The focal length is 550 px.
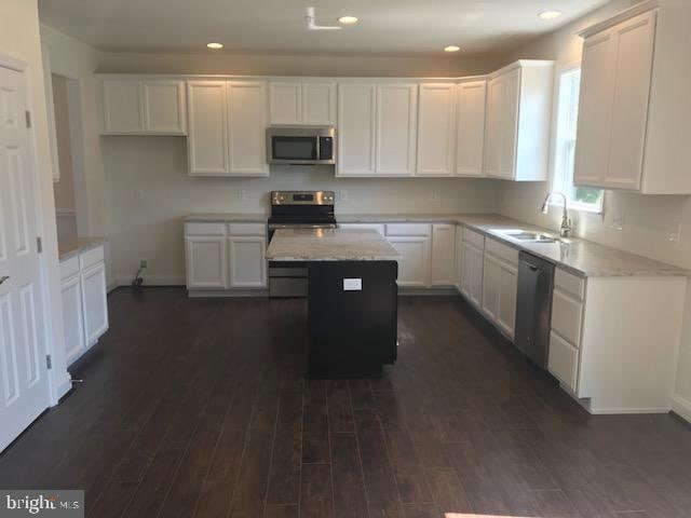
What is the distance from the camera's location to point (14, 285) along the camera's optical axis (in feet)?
9.77

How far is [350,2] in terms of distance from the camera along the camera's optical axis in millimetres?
4066

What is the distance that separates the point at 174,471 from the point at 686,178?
10.6ft

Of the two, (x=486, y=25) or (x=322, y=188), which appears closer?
(x=486, y=25)

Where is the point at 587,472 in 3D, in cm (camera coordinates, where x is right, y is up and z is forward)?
(120, -106, 271)

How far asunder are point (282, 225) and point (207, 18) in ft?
7.27

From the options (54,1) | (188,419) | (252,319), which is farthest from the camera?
(252,319)

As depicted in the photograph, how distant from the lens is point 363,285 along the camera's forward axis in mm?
3781

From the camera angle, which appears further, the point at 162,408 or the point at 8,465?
the point at 162,408

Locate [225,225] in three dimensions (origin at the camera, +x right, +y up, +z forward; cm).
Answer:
(-132, 37, 599)

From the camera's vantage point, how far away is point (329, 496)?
98.1 inches

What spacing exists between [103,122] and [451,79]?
152 inches

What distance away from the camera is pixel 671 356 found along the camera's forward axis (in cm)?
332

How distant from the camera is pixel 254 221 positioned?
5992mm

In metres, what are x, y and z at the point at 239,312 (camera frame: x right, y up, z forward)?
(-1.08, -0.54, 5.58)

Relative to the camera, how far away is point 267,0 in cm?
400

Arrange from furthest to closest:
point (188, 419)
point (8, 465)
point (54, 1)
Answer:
1. point (54, 1)
2. point (188, 419)
3. point (8, 465)

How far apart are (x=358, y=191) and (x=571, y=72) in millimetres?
2732

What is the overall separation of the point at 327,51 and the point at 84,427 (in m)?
4.56

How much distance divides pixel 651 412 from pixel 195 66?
218 inches

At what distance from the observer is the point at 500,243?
15.5 feet

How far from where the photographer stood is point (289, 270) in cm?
601

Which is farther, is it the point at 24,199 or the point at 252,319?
the point at 252,319
